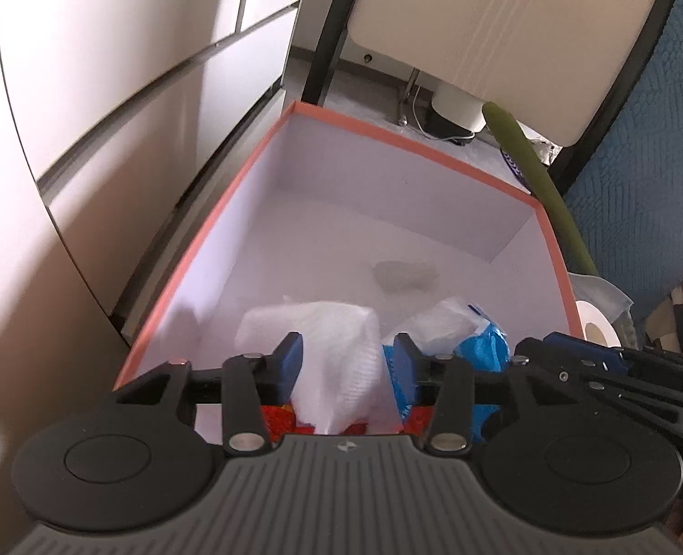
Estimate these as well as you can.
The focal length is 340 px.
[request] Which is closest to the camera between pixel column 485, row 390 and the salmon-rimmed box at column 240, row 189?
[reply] pixel column 485, row 390
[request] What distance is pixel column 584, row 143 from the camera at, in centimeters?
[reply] approximately 31.0 centimeters
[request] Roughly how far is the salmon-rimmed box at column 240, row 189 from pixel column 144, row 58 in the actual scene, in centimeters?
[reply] approximately 17.3 centimeters
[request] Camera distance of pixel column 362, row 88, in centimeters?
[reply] approximately 157.2 centimeters
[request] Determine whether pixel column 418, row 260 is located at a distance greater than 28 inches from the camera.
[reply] nope
